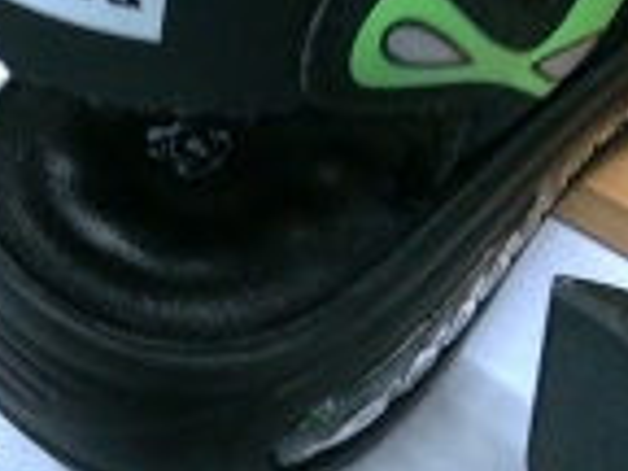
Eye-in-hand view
For pixel (128,28) and pixel (569,259), which is farther from the camera? Reply in plain English.
Answer:
Pixel (569,259) is the more distant one.
Depth to pixel (625,324), please. Reply in plain English.
Answer:
3.4 inches, roughly.
In this picture, how far from the camera is pixel (534,28)? Reply in plain English.
Answer:
Close to 4.3 inches.
Report the depth value at pixel (442,207). Reply in plain English.
Answer:
About 4.8 inches.
What distance separates pixel (176,412) from the camera? Reply in plain English.
Answer:
Roughly 4.3 inches.
Find the depth of pixel (320,451). Reply in plain English.
Answer:
Its depth is about 4.7 inches.
